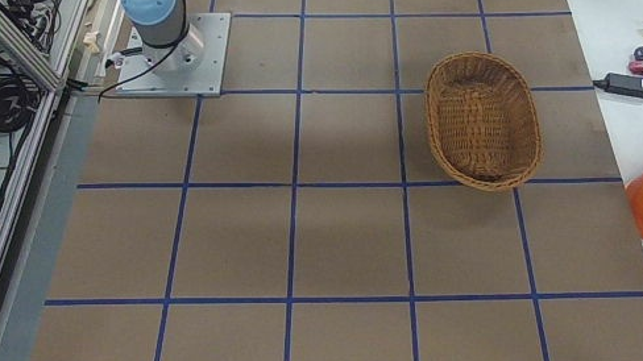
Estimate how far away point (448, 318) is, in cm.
92.9
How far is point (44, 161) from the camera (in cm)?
196.7
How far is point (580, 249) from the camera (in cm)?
98.8
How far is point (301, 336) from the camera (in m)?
0.92
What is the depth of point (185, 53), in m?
1.16
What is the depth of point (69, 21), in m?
2.16
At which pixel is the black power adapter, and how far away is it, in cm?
(614, 81), 126.2 cm
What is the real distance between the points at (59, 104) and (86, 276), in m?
1.28
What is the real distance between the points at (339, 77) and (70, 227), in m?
0.68
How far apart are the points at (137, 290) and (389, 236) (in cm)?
51.4
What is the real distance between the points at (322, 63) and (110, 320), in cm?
72.1
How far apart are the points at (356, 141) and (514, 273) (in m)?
0.43
